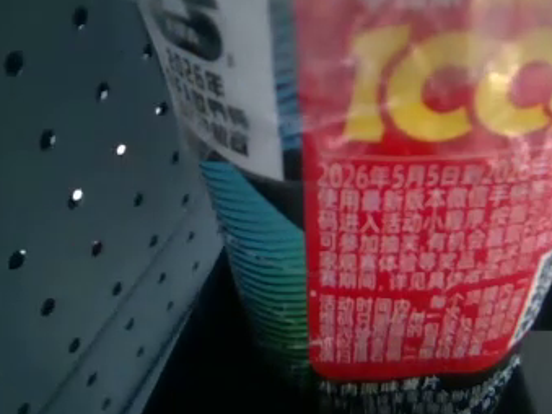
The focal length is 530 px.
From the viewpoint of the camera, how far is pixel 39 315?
0.566 ft

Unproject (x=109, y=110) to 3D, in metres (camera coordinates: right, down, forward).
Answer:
(-0.051, -0.030, 0.171)

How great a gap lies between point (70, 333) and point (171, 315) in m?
0.076

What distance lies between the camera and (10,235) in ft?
0.493

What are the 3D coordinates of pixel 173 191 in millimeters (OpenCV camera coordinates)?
(-41, -7, 225)

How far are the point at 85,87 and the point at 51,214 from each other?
0.038m

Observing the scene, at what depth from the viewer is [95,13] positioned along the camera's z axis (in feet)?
0.495

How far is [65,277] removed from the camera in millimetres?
178

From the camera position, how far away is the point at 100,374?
0.216 metres

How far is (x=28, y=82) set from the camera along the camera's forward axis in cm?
13.9

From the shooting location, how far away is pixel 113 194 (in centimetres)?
18.8

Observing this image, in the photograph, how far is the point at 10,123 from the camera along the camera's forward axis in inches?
5.41

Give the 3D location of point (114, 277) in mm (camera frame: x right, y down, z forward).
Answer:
(-59, 26, 206)

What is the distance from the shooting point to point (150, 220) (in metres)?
0.217

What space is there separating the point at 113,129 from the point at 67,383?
3.65 inches

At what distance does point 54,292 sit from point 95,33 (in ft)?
0.265
